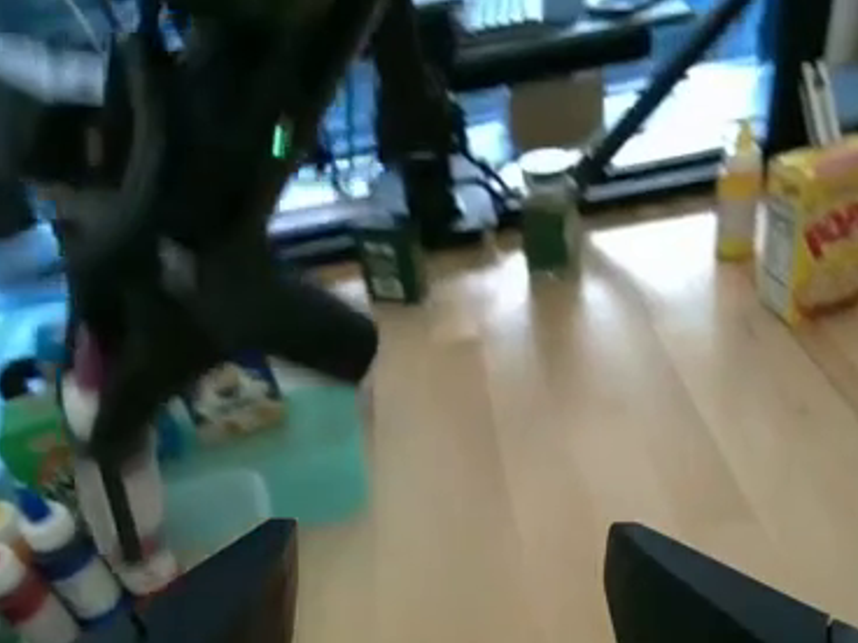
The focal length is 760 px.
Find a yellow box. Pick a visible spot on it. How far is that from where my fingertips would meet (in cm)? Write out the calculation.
Where the fingertips would meet: at (450, 553), depth ≈ 11.0 cm
Yellow box: at (831, 182), depth ≈ 52.0 cm
Forward = object depth − fingertip depth = 52.0 − 11.0 = 41.0 cm
Right of the fingertips ≈ 30.3 cm
Down from the fingertips ≈ -18.5 cm
Distance = √(forward² + right² + down²) = √(41.0² + 30.3² + (-18.5)²) = 54.2 cm
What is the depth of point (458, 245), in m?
0.793
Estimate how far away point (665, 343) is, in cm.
60.1
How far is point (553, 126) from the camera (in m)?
2.350
